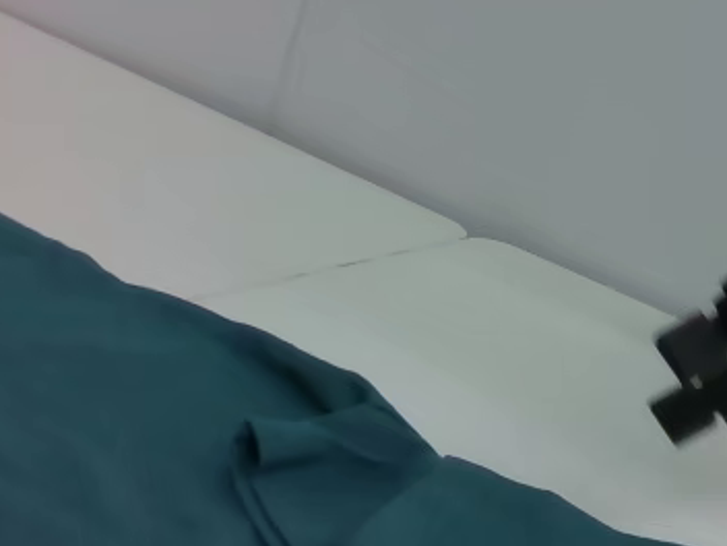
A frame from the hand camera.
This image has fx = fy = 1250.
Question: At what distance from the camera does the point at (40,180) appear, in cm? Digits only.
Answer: 71.1

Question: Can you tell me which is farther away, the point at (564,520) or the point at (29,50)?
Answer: point at (29,50)

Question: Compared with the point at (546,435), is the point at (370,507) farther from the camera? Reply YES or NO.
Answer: NO

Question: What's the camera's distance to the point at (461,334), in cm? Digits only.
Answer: 67.0

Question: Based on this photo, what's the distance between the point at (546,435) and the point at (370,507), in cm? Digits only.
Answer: 15.0

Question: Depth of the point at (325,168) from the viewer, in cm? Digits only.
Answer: 92.2

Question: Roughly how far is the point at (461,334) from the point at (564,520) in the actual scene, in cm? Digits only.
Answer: 21.0

